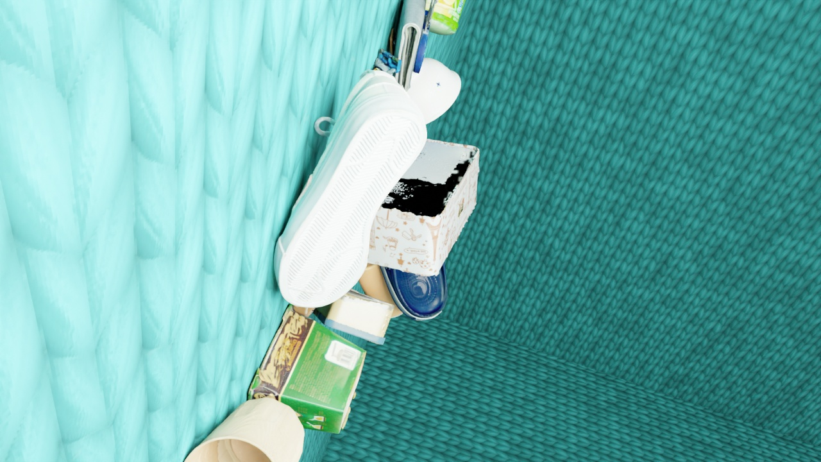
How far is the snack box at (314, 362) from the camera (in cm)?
68.4
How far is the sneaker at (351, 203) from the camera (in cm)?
53.3
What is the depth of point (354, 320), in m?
0.796
